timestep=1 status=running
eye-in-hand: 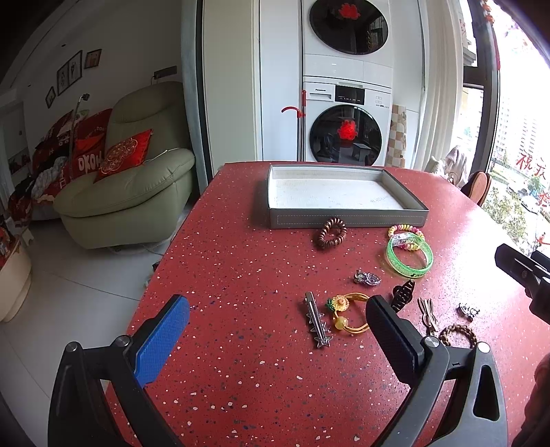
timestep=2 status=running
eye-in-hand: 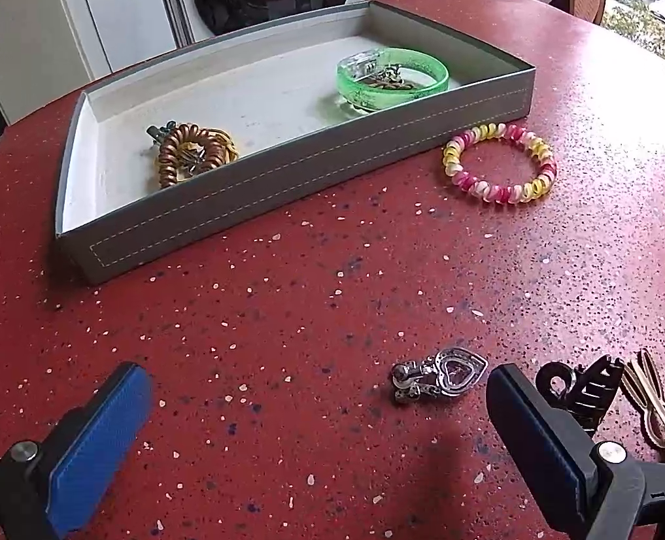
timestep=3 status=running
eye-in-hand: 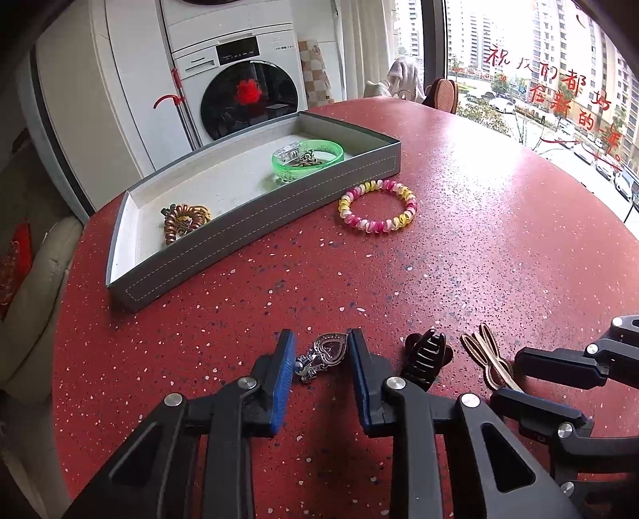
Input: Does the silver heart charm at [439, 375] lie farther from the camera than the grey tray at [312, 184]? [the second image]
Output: nope
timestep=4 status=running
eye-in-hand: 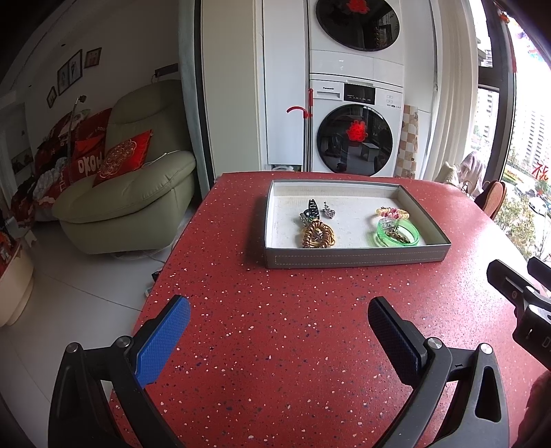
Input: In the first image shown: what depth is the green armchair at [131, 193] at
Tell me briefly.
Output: I'd estimate 82.3 centimetres.
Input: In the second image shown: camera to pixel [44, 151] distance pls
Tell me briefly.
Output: It's roughly 29.4 centimetres from the lens.
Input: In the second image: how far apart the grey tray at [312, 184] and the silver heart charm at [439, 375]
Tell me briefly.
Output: Approximately 11.4 centimetres.
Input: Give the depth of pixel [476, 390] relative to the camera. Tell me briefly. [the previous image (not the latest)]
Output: It's 10.2 centimetres away.
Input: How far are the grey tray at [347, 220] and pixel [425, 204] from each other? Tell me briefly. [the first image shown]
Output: They're about 25.8 centimetres apart.
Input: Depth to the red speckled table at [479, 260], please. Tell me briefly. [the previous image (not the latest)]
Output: 15.6 centimetres from the camera.
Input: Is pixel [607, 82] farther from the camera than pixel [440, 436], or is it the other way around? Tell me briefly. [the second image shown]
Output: That would be pixel [607, 82].
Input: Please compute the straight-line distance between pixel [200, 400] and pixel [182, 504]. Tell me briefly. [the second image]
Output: Roughly 4.1 centimetres.
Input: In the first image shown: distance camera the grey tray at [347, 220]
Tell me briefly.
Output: Looks like 32.4 centimetres.
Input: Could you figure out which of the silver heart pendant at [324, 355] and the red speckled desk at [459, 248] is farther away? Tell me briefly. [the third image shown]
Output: The more distant is the red speckled desk.
